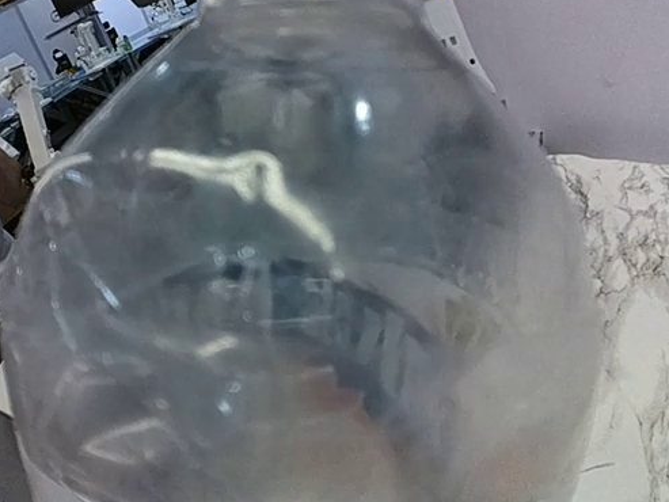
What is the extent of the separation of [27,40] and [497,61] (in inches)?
126.81

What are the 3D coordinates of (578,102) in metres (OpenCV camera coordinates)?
(0.345, -0.199, 0.573)

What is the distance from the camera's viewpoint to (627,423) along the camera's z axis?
0.299 m

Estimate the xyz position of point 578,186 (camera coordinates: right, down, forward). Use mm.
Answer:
(303, -74, 523)

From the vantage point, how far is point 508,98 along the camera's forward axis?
0.632 meters

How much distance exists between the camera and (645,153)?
55.2cm

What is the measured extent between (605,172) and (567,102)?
0.121 meters

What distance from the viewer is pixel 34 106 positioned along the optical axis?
0.748m

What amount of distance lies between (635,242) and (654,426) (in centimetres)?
21.3

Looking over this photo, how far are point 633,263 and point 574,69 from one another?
288 millimetres

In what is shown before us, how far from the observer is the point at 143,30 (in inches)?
117.69

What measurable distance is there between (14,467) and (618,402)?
60.0cm

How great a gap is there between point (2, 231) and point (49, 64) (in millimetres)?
2610

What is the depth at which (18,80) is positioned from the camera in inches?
27.65

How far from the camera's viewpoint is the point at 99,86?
269.6cm

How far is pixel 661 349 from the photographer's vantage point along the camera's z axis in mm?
333

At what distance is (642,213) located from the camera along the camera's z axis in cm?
45.7

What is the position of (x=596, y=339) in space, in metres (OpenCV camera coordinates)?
(0.228, 0.079, 0.361)
